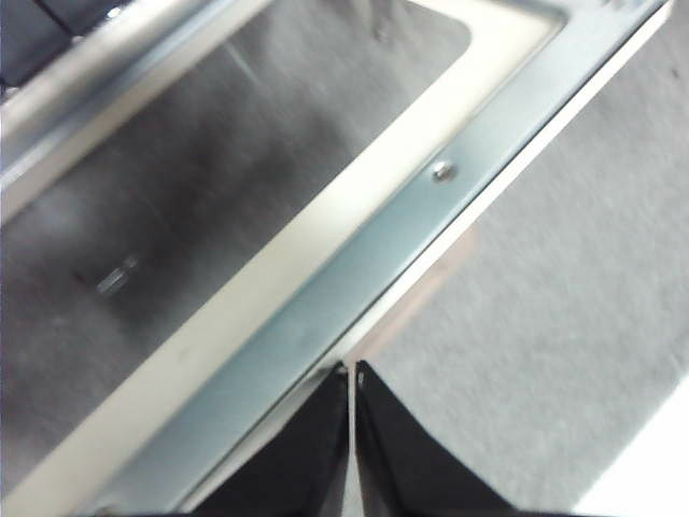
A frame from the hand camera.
closer to camera (the spot at column 651, row 17 vs the spot at column 289, row 178) = The spot at column 651, row 17.
the spot at column 140, row 173 depth value = 0.239m.
farther from lens, the spot at column 586, row 147 or the spot at column 319, row 486 = The spot at column 586, row 147.
